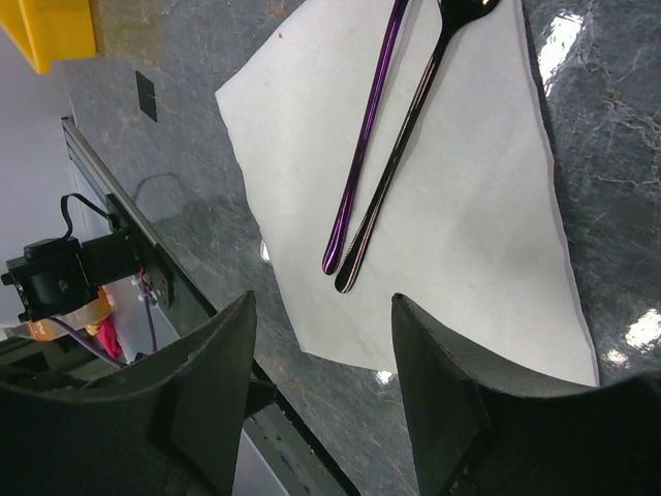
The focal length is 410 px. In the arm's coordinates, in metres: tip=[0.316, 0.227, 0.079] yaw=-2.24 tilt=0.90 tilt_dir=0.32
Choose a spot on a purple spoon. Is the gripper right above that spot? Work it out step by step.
Purple spoon: pixel (334, 250)
Where the gripper would land: (425, 252)
Error right in the image ≈ -0.060 m
Error up in the image ≈ -0.018 m
Image right, in the arm's axes = (cos(yaw), sin(yaw)) = (cos(-2.24), sin(-2.24)) = (-0.620, -0.784)
Image up, in the arm's axes = (-sin(yaw), cos(yaw)) = (0.784, -0.620)
Move = error right × image right + error up × image up = -0.060 × (-0.620, -0.784) + (-0.018) × (0.784, -0.620) = (0.023, 0.058) m
Goal = tip + move = (0.316, 0.227) + (0.023, 0.058) = (0.339, 0.285) m
Distance to move = √(0.023² + 0.058²) = 0.062 m
Lined up (within 0.02 m)? 0.062 ≥ 0.02, so no
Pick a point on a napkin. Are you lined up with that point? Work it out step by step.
Napkin: pixel (469, 242)
Where the gripper would land: (425, 252)
Error right in the image ≈ 0.021 m
Error up in the image ≈ 0.012 m
Image right, in the arm's axes = (cos(yaw), sin(yaw)) = (cos(-2.24), sin(-2.24)) = (-0.620, -0.784)
Image up, in the arm's axes = (-sin(yaw), cos(yaw)) = (0.784, -0.620)
Move = error right × image right + error up × image up = 0.021 × (-0.620, -0.784) + 0.012 × (0.784, -0.620) = (-0.004, -0.024) m
Goal = tip + move = (0.316, 0.227) + (-0.004, -0.024) = (0.312, 0.203) m
Distance to move = √((-0.004)² + (-0.024)²) = 0.024 m
Lined up (within 0.02 m)? 0.024 ≥ 0.02, so no
